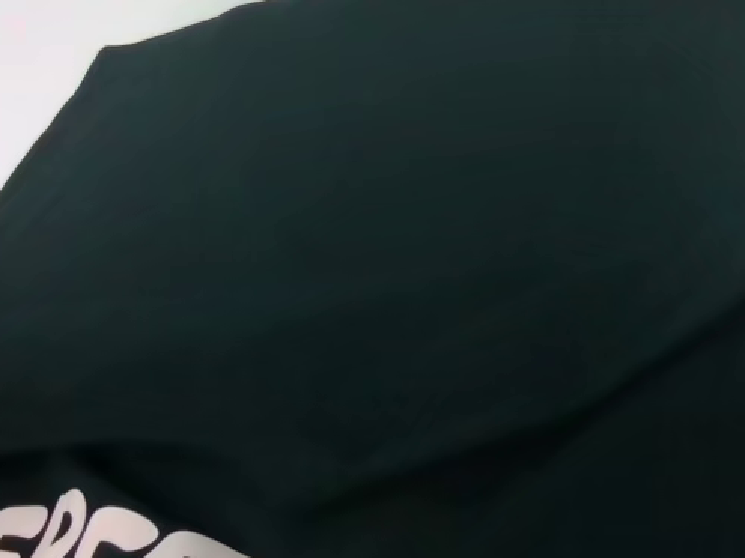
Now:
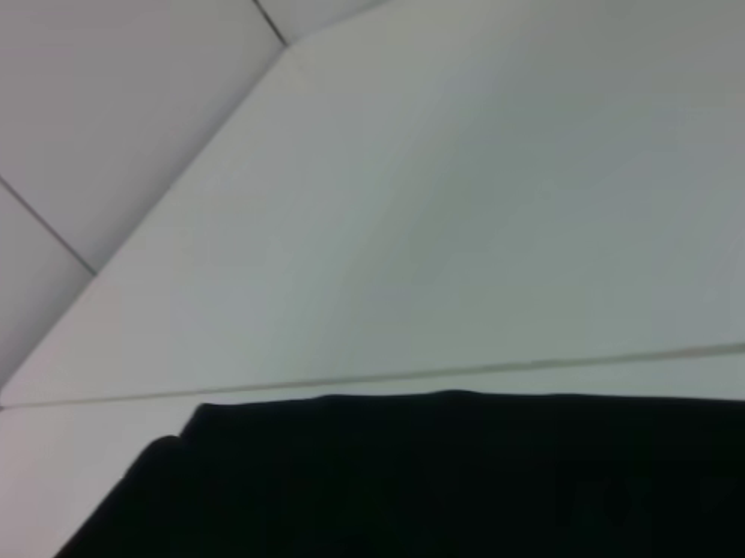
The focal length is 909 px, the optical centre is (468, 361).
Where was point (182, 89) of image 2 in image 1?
out of view
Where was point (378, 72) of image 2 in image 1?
out of view
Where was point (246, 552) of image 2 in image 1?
[37, 412]
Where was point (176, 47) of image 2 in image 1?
out of view
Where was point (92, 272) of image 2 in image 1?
out of view
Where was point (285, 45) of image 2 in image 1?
out of view
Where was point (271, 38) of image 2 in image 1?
out of view
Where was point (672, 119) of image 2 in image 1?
out of view
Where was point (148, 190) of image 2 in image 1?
out of view
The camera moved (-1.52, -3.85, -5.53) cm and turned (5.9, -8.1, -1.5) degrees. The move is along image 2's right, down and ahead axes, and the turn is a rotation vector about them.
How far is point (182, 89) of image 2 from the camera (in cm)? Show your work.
In image 1: out of view, so can't triangulate
Estimated depth ≈ 105.3 cm
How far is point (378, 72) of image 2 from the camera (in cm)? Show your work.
In image 1: out of view, so can't triangulate
Estimated depth ≈ 91.0 cm
